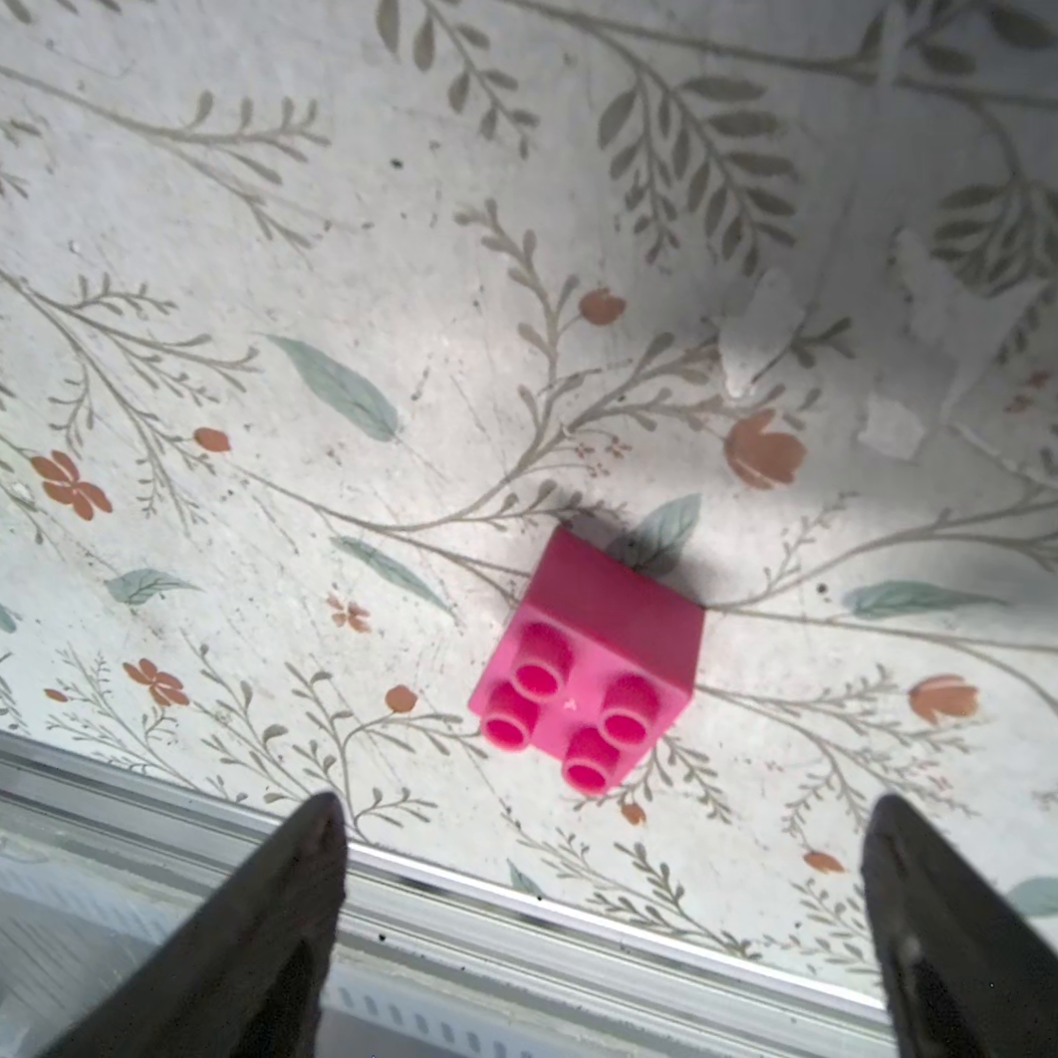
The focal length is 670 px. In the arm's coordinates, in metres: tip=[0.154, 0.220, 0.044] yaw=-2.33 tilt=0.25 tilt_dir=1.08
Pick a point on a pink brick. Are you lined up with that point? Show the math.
Pink brick: pixel (584, 690)
Going straight down, the gripper lands at: (641, 732)
Gap right in the picture ≈ -0.011 m
Gap up in the picture ≈ 0.002 m
Picture right, in the arm's axes = (cos(yaw), sin(yaw)) = (cos(-2.33), sin(-2.33)) = (-0.688, -0.725)
Picture up, in the arm's axes = (-sin(yaw), cos(yaw)) = (0.725, -0.688)
Move = gap right × picture right + gap up × picture up = -0.011 × (-0.688, -0.725) + 0.002 × (0.725, -0.688) = (0.009, 0.007) m
Goal = tip + move = (0.154, 0.220) + (0.009, 0.007) = (0.163, 0.227) m
Length of the move = √(0.009² + 0.007²) = 0.011 m
Lined up (within 0.02 m)? 0.011 < 0.02, so yes
